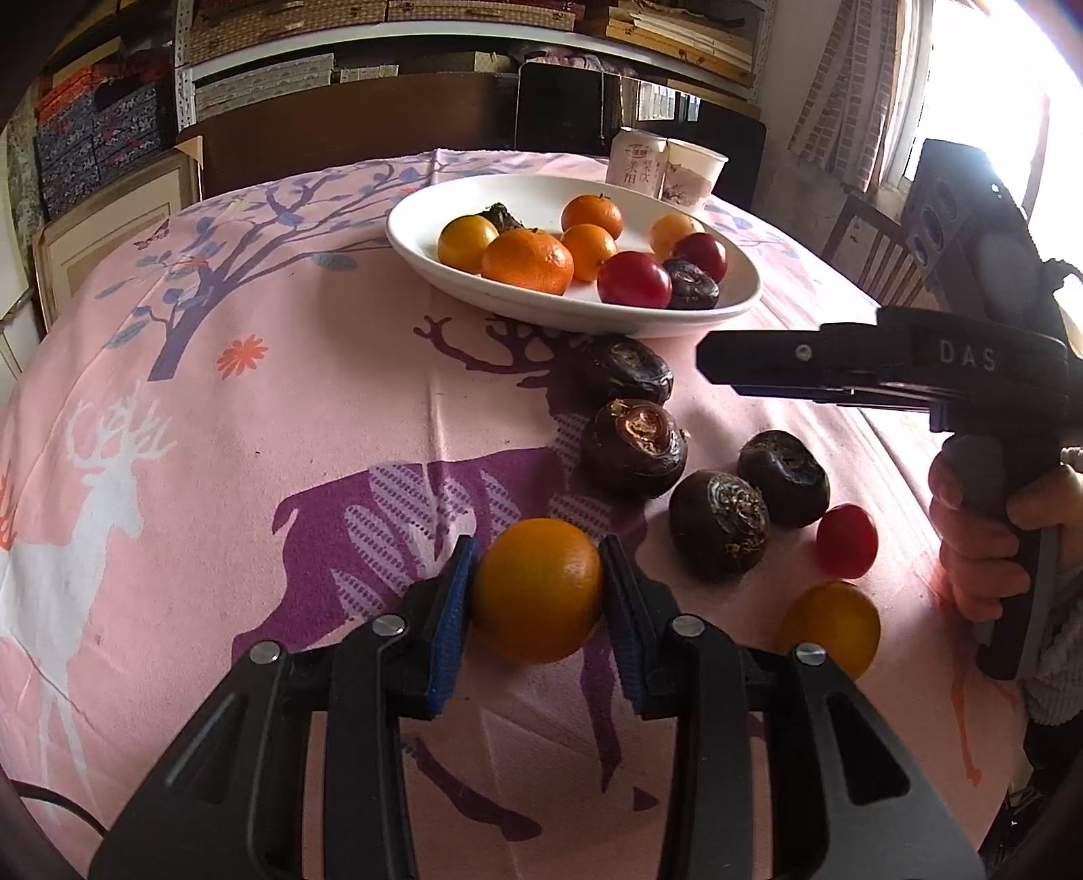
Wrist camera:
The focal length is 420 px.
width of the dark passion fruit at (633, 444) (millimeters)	40
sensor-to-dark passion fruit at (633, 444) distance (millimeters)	146
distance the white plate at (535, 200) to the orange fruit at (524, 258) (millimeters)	192
